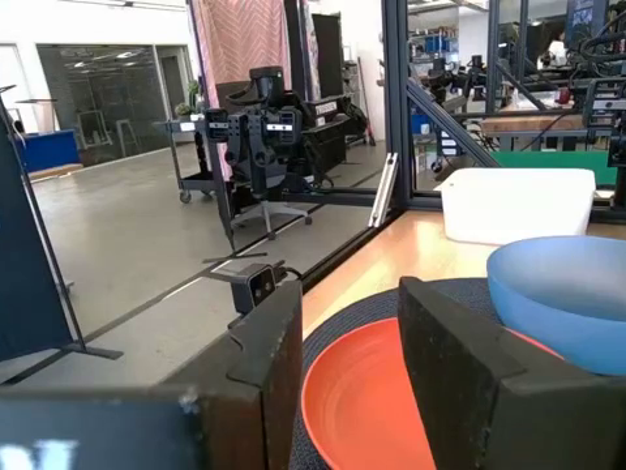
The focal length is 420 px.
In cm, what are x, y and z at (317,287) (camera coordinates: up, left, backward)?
(-6.9, -0.5, -55.8)

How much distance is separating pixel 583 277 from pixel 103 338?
213.0 cm

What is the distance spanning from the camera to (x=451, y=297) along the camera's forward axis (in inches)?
19.33

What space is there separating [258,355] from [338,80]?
16.491ft

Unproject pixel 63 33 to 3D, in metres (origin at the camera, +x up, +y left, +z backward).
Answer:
(1.945, 2.413, -3.995)

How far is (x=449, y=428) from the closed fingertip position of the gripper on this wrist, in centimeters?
4.1

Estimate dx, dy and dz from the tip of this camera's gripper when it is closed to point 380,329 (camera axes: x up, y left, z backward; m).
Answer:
(-0.067, -0.053, -0.275)

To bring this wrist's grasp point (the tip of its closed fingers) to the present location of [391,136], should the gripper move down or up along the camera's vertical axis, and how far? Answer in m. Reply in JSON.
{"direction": "up", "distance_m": 0.202}

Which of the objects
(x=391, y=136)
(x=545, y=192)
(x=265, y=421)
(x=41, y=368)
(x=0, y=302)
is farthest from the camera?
(x=41, y=368)

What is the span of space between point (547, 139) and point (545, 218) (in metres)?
1.690

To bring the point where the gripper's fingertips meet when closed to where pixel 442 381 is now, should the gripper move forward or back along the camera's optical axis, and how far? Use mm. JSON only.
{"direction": "back", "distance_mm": 31}

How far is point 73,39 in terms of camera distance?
4.052m

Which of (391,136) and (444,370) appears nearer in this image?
(444,370)

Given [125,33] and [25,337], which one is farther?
[125,33]

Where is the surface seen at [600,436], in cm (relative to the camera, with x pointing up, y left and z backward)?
(-2.0, -2.8, -4.2)

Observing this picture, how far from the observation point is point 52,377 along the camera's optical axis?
5.846ft

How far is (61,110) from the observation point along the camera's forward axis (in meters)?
4.101

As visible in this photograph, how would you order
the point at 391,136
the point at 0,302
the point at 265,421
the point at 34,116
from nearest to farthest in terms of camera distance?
the point at 265,421
the point at 391,136
the point at 0,302
the point at 34,116

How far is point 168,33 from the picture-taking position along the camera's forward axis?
177.75 inches

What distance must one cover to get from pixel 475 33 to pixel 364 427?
13.823ft

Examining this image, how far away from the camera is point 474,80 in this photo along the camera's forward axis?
8.016 feet

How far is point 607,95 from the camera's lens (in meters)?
0.498

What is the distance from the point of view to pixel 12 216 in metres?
1.582

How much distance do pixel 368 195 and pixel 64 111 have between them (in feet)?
14.076

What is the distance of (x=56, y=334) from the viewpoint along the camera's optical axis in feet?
5.816

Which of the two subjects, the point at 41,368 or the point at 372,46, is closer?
the point at 41,368

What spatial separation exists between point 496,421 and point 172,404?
47mm
